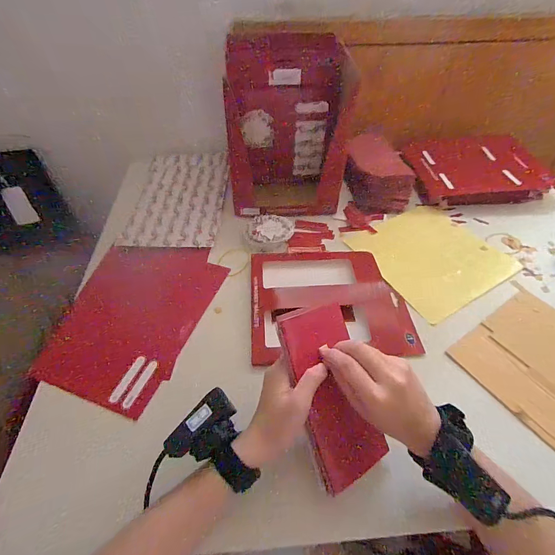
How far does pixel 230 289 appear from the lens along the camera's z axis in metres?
0.517

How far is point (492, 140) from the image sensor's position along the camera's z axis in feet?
2.274

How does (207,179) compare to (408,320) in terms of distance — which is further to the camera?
(207,179)

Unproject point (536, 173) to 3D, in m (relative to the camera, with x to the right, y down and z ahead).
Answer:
(0.538, -0.217, 0.670)

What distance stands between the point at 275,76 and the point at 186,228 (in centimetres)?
31.1

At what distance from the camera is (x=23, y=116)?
539mm

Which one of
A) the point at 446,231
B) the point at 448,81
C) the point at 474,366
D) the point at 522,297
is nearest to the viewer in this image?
the point at 474,366

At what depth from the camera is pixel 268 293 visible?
494 mm

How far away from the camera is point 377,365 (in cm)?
29.1

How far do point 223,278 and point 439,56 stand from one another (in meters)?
0.650

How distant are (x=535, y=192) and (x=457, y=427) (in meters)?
0.609

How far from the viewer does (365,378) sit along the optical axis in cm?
28.4

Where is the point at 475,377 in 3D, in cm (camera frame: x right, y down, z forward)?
(26.0, 13.2, 41.9)

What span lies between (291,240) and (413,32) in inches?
20.04

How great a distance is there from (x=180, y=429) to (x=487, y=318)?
17.53 inches

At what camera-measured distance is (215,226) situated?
1.973 feet

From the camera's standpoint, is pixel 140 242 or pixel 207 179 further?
pixel 207 179

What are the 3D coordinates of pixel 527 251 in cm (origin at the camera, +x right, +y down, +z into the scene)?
(45.0, -4.7, 57.8)

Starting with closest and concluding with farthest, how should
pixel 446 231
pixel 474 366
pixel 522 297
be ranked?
pixel 474 366
pixel 522 297
pixel 446 231

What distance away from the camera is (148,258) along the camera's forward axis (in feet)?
1.736

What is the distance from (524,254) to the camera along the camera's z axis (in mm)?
570

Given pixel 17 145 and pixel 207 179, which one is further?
pixel 207 179

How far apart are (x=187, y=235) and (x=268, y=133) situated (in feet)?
0.810
